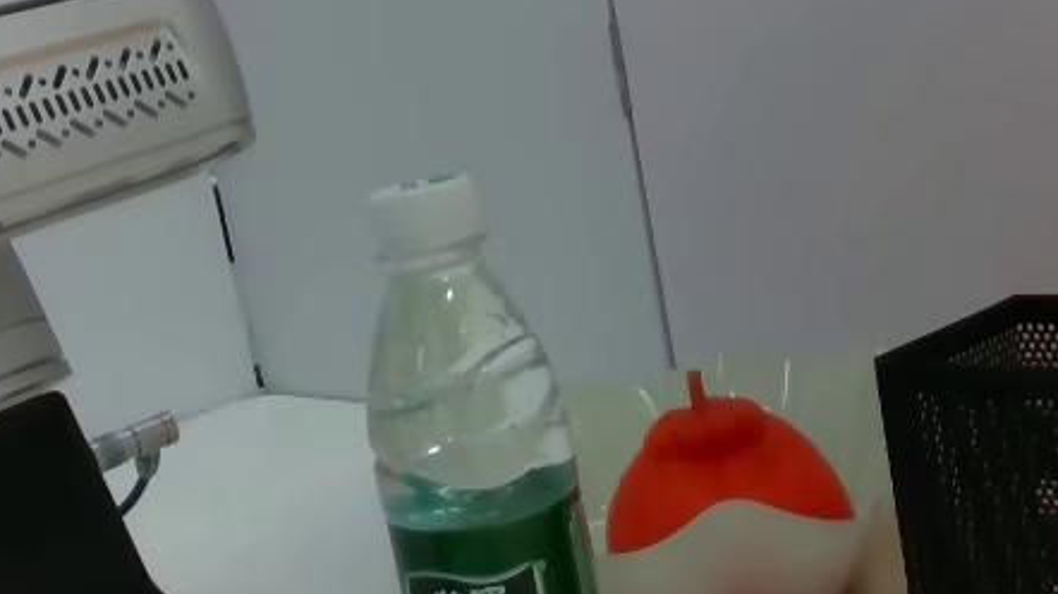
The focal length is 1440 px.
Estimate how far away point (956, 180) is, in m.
0.587
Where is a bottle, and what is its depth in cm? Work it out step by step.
Position in the image: (465, 415)
Edge pixels: (382, 497), (575, 462)
Size in pixels = sqrt((575 - 382)**2 + (497 - 462)**2) = 196 px
Actual size ~ 5.7 cm
Distance = focal length * actual size / size in pixels = 1440 * 5.7 / 196 = 41.9 cm
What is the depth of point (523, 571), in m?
0.411
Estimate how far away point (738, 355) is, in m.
0.643
